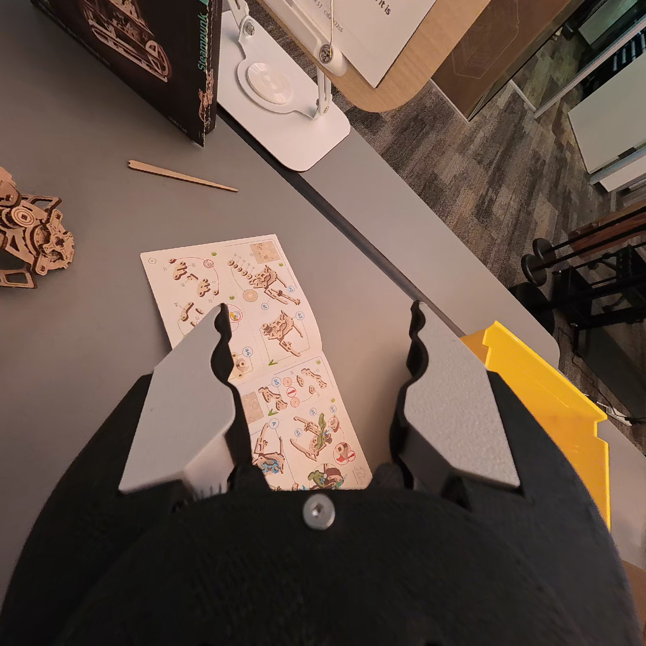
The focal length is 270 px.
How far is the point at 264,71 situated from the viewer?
0.364 metres

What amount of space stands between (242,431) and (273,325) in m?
0.209

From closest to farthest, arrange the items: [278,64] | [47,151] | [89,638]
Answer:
[89,638]
[47,151]
[278,64]

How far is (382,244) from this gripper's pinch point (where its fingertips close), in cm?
27.5

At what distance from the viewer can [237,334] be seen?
0.265 m

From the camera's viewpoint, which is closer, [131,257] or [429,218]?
[131,257]

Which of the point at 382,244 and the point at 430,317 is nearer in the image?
the point at 430,317

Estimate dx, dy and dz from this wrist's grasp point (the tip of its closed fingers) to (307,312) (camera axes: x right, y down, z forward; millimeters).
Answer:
(-16, 1, 149)

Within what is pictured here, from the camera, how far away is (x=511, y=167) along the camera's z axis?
88.15 inches

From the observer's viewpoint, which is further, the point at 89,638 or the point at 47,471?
the point at 47,471

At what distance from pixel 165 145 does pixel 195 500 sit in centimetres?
35.6

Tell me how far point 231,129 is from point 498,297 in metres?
0.487

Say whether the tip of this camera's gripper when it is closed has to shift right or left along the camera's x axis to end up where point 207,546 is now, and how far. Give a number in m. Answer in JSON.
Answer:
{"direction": "left", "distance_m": 0.018}

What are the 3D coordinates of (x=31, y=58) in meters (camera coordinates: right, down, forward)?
(-0.279, -0.253, 0.259)

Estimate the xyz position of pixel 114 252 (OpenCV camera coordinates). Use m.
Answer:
(-0.191, -0.064, 0.248)

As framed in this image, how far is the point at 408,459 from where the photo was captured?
0.237 feet

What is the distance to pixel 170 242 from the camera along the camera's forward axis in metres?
0.271

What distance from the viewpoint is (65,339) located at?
218mm

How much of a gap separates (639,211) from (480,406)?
252.0cm

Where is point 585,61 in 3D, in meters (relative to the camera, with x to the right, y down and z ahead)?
(3.781, -3.762, 3.897)

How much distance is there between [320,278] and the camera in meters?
0.334

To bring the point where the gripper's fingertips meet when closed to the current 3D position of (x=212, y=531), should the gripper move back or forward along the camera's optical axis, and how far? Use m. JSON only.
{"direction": "back", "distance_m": 0.105}

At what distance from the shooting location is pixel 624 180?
2779 millimetres

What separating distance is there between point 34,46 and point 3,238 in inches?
9.42

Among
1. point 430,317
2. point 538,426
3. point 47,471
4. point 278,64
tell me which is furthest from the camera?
point 278,64

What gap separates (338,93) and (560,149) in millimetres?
2744

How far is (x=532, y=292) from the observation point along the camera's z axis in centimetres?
171.4
